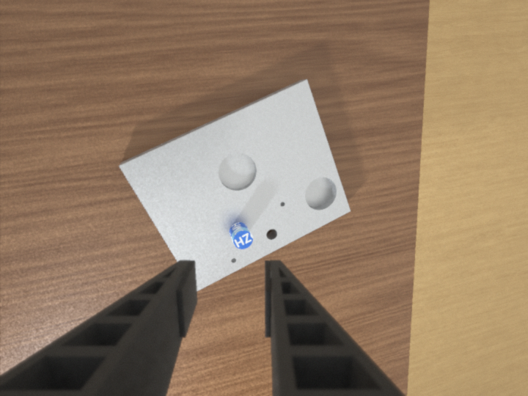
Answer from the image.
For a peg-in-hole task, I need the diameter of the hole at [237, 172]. 3 centimeters
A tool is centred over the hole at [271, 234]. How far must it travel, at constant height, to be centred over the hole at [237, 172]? 7 centimeters
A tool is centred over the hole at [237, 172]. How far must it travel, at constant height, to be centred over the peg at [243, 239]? 5 centimeters
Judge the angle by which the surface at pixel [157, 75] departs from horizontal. 0 degrees
